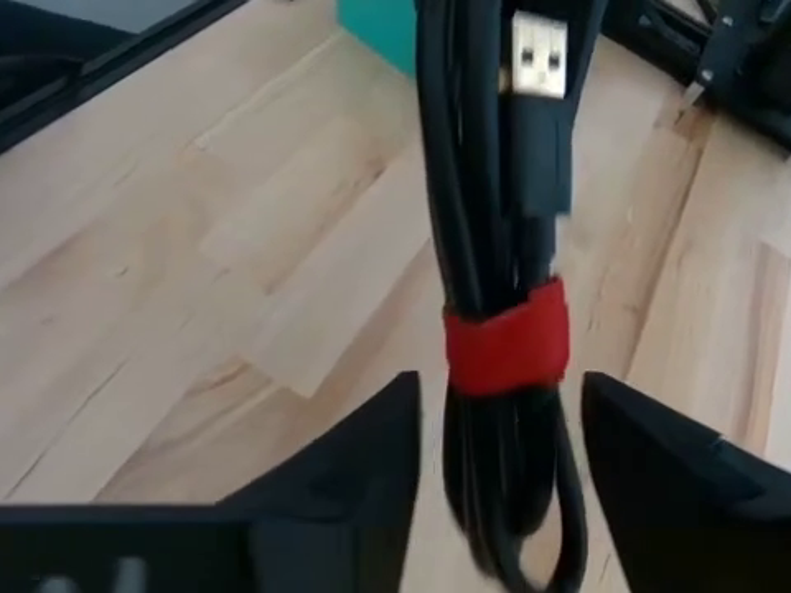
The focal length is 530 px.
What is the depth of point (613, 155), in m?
0.40
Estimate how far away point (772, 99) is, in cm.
45.6
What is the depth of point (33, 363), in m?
0.22
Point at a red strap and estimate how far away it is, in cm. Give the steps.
Position in the image: (506, 351)
Edge pixels: (446, 352), (568, 329)
Size in the image = sqrt((568 - 446)^2 + (352 - 329)^2) = 124 px
Actual size: about 2.1 cm
Distance from the camera = focal length * actual size / size in the image = 530 * 2.1 / 124 = 9.0 cm
